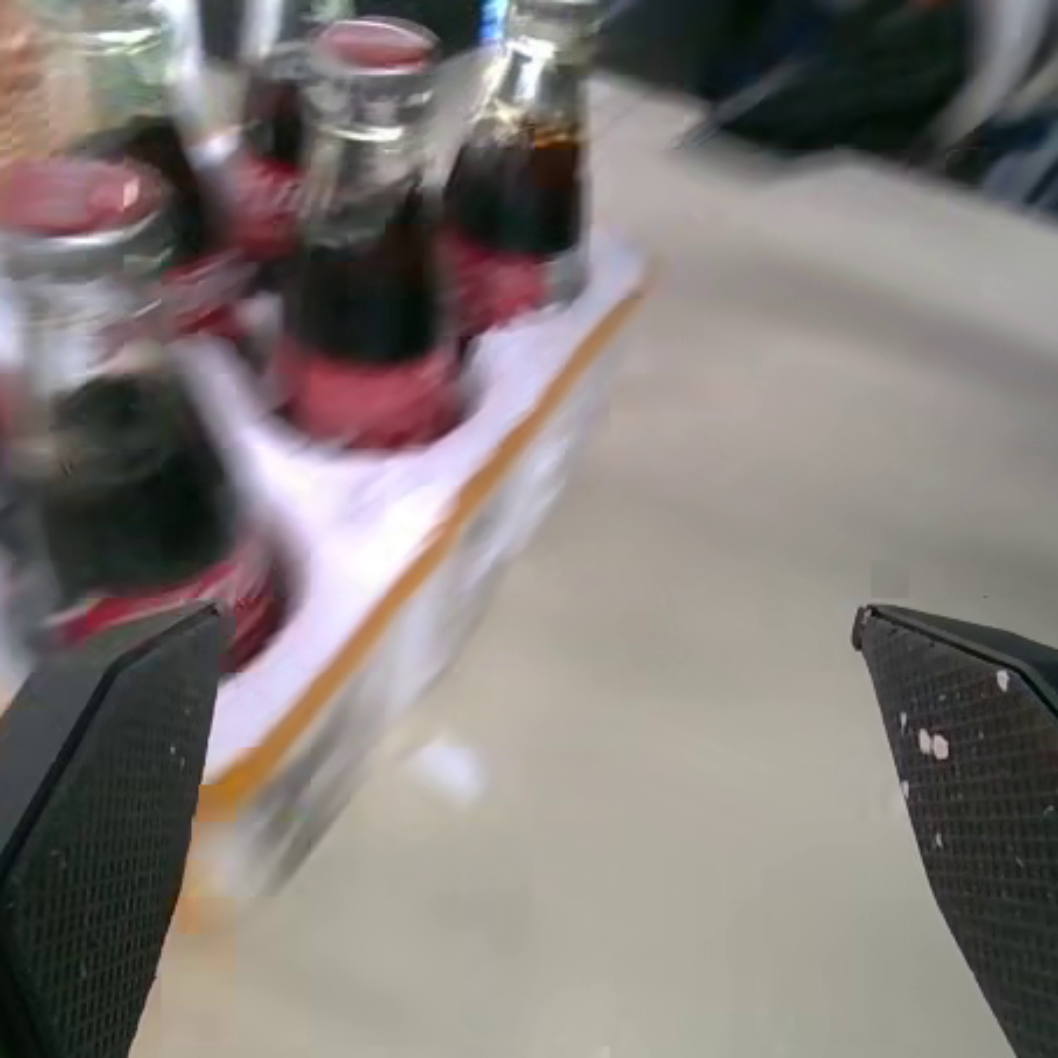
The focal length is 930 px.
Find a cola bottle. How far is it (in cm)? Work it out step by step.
Location: (519, 181)
Edges: (455, 165), (588, 172)
Span in the image = √((588 - 455)² + (172 - 165)²) = 133 px
Physical span ≈ 4.0 cm
Distance = focal length · physical span / span in the image = 930 · 4.0 / 133 = 28.0 cm
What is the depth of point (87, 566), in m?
0.17
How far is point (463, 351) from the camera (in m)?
0.27
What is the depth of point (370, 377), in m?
0.23
